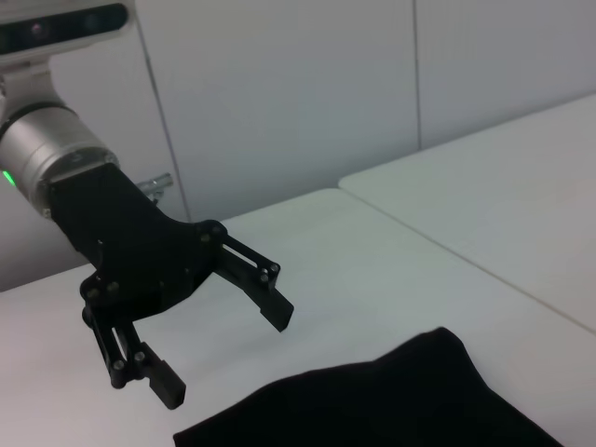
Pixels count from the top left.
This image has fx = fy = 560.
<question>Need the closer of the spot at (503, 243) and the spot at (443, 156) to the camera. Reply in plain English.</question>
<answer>The spot at (503, 243) is closest.</answer>
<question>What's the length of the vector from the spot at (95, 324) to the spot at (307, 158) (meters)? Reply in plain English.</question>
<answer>Somewhere around 0.593 m.</answer>
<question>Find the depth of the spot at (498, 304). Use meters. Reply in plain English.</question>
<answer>Maybe 0.519 m.</answer>
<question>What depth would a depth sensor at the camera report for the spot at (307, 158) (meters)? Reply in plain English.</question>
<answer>The depth is 0.882 m.</answer>
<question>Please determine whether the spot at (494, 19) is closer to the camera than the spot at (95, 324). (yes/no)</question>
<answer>no</answer>
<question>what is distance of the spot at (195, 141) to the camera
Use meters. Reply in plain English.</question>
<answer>The spot at (195, 141) sits about 0.806 m away.</answer>
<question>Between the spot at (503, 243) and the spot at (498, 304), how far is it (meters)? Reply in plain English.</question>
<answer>It's about 0.116 m.</answer>
